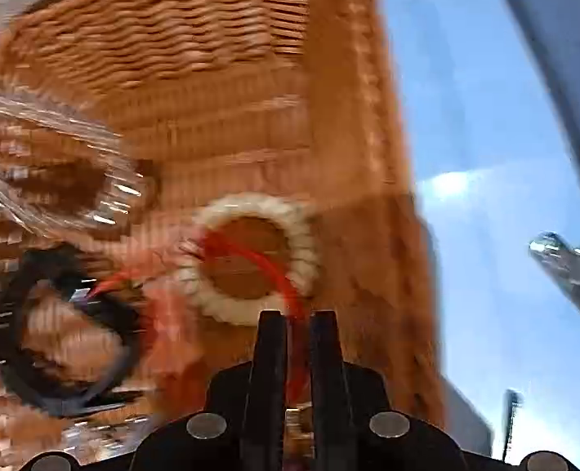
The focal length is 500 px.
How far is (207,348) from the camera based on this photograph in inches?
7.56

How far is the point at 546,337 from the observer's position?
179 millimetres

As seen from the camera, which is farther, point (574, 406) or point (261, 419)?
point (574, 406)

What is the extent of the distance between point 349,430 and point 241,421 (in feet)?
0.063

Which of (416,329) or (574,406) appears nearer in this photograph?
(416,329)

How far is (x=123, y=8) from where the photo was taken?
0.214m

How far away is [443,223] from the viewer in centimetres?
20.3

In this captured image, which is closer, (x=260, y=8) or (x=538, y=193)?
(x=538, y=193)

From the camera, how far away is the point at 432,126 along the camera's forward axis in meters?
0.218

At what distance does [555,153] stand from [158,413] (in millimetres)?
198

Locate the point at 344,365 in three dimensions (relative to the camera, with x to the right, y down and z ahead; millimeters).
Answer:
(11, 26, 99)

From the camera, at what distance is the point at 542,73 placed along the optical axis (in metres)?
0.211

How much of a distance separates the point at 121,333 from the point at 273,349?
0.086 meters

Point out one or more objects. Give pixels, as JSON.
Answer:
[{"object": "blurred clear bead bracelet", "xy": [49, 167]}, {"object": "black band", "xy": [57, 331]}, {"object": "red cord bracelet", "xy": [291, 297]}]

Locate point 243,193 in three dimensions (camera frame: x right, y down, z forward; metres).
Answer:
(-0.019, -0.017, 0.201)

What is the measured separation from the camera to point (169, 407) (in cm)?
18.1

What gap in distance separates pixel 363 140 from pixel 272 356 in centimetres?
8.3

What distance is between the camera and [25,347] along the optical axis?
0.603 feet
